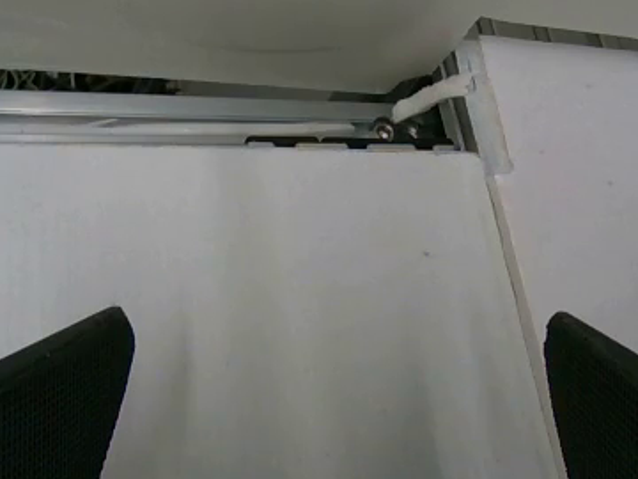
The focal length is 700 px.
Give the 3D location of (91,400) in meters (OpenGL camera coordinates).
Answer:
(-0.042, -0.030, -0.132)

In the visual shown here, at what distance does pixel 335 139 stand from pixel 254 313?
0.094 meters

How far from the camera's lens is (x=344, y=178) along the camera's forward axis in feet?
0.824

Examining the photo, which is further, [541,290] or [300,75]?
[300,75]

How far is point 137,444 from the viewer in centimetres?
19.4

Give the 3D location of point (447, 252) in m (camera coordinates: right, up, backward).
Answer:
(0.047, -0.005, -0.251)

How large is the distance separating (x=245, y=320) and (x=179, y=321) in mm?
20

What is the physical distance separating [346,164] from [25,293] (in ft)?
0.377

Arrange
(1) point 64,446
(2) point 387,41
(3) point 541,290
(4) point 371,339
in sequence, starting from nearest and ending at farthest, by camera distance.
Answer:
(1) point 64,446
(4) point 371,339
(3) point 541,290
(2) point 387,41

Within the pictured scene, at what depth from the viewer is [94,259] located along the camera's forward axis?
212 mm

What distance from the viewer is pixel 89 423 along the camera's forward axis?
13.1cm

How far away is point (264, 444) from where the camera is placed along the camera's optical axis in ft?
0.670

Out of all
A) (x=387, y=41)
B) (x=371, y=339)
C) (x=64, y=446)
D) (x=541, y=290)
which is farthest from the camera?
(x=387, y=41)

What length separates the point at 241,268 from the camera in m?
0.224

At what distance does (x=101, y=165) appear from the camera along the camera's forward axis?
8.86 inches

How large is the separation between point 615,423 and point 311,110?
201 millimetres

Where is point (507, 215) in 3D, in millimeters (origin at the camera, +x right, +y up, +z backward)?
(73, 9, -263)

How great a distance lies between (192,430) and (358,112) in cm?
15.0

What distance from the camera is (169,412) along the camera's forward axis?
200 millimetres

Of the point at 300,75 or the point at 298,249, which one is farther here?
the point at 300,75

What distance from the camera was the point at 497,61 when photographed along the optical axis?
0.295m
